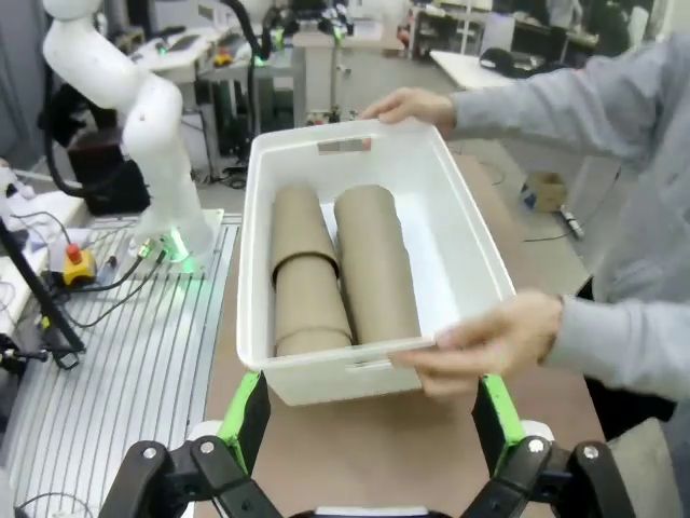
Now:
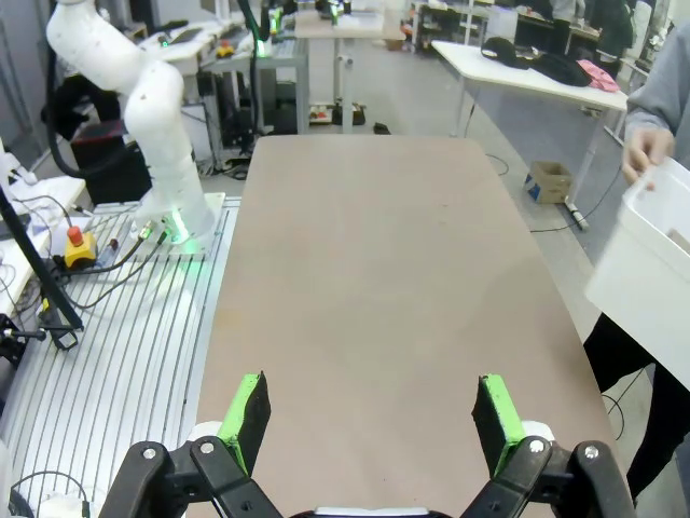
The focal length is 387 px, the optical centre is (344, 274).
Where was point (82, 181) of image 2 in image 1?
[80, 200]
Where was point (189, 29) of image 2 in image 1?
[186, 36]
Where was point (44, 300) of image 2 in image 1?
[45, 318]
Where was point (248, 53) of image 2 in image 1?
[246, 62]
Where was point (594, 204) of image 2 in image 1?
[590, 213]
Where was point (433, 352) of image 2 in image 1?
hidden
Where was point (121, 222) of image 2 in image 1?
[119, 239]
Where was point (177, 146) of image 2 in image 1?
[176, 166]
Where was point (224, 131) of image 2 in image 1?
[221, 140]
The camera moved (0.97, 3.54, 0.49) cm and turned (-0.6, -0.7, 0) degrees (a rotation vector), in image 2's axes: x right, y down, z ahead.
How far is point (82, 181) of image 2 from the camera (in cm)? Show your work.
Same point in image 1: (80, 200)
Lens distortion: too large to triangulate
Depth by eye ~ 92.7 cm
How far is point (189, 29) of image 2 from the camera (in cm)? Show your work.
Same point in image 1: (186, 36)
Lens distortion: too large to triangulate
Depth by eye ~ 254.4 cm
